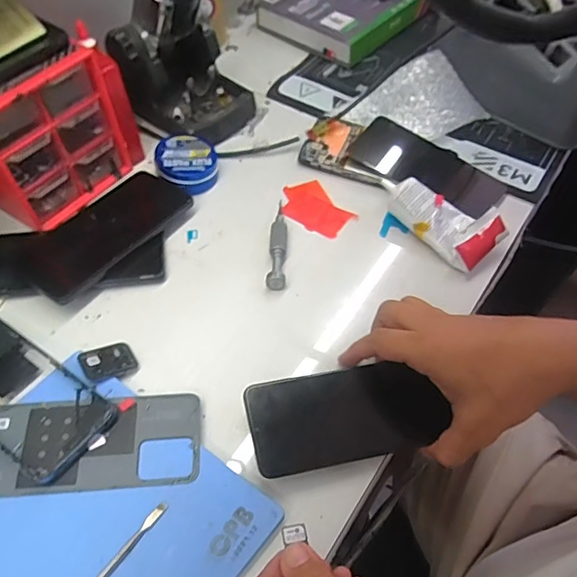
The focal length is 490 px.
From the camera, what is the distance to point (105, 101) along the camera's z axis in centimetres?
51.0

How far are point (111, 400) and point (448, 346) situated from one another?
0.845 ft

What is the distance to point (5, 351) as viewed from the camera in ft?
1.329

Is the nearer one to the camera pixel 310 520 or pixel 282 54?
pixel 310 520

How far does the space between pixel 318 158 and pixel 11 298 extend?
0.333 m

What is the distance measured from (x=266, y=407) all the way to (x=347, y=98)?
0.424 m

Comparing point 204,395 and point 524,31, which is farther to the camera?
point 204,395

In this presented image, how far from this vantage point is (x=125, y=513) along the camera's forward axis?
317 mm

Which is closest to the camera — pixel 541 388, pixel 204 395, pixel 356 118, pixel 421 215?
pixel 541 388

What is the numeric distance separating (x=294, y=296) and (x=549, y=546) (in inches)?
11.87

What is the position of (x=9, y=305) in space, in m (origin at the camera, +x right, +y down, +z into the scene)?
(-0.245, 0.022, 0.440)

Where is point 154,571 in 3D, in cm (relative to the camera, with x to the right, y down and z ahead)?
(-9.0, 18.9, 29.3)

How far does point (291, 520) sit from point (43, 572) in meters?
0.170

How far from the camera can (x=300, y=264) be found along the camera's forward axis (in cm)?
47.1

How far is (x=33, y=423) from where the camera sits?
362mm

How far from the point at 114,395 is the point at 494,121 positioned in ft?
1.669

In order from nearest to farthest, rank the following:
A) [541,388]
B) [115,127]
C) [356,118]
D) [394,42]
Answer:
[541,388]
[115,127]
[356,118]
[394,42]

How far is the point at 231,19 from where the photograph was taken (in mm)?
758

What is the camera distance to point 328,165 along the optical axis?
21.85 inches

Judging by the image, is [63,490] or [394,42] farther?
[394,42]

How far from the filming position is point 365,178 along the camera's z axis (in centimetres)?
53.9

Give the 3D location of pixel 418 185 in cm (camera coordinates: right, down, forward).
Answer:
(12.4, -8.9, 48.8)

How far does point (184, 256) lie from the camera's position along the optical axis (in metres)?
0.483
